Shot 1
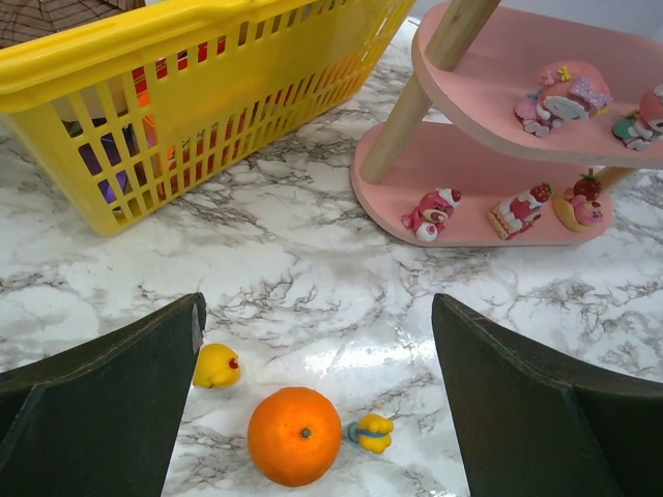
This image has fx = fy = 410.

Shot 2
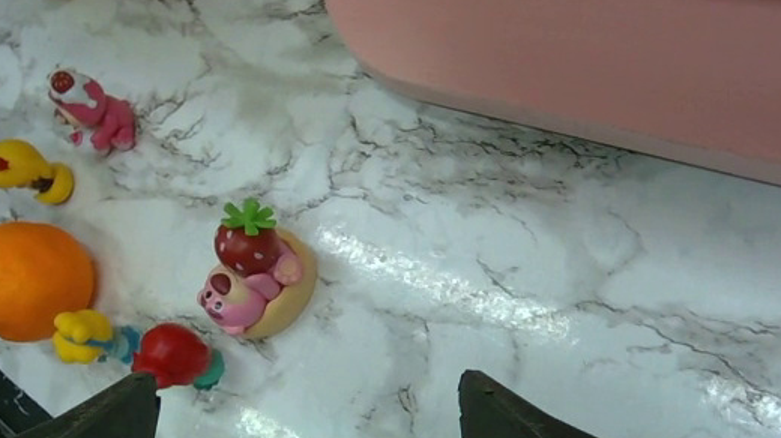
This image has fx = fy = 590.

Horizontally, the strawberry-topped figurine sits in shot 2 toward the left.
